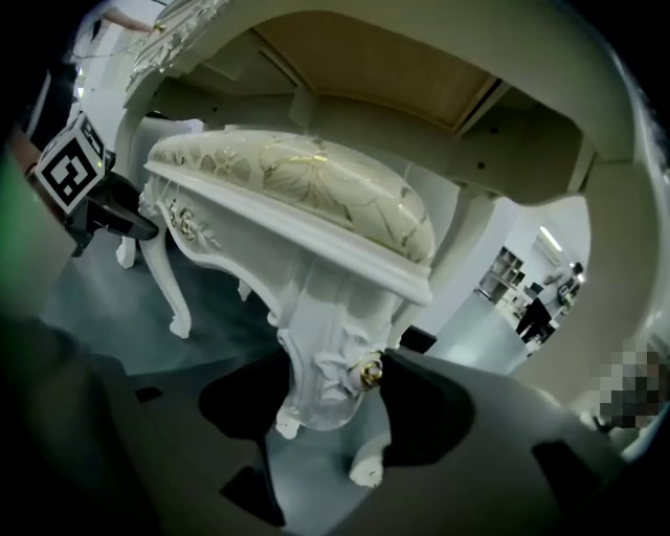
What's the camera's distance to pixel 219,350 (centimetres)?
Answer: 33.8 centimetres
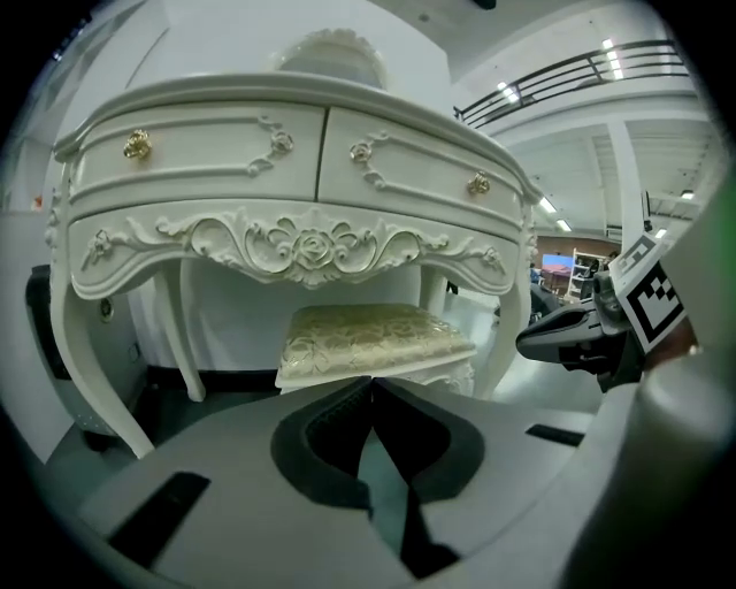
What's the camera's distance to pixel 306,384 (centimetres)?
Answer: 20.6 centimetres
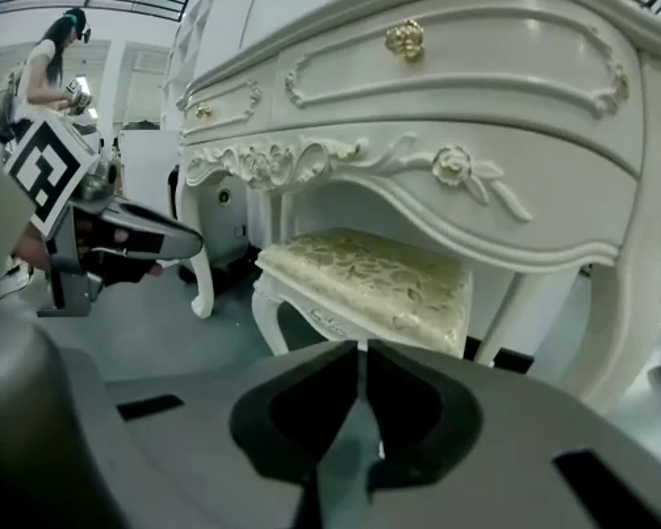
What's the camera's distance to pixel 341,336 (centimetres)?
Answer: 28.0 centimetres
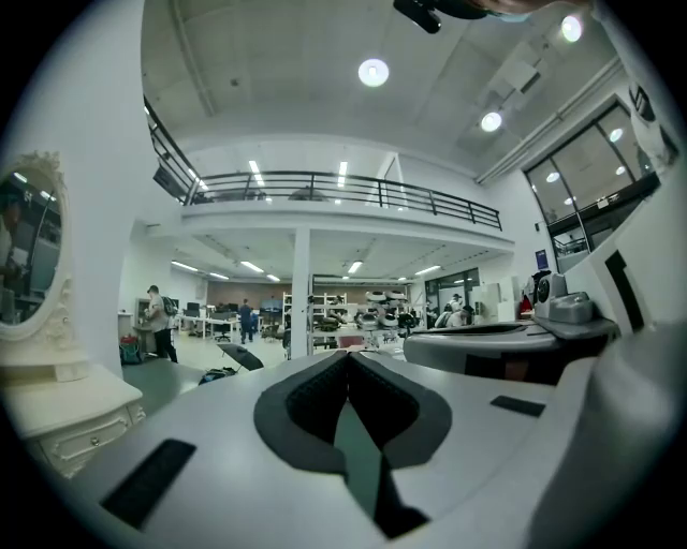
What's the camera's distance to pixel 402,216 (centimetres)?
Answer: 278.4 centimetres
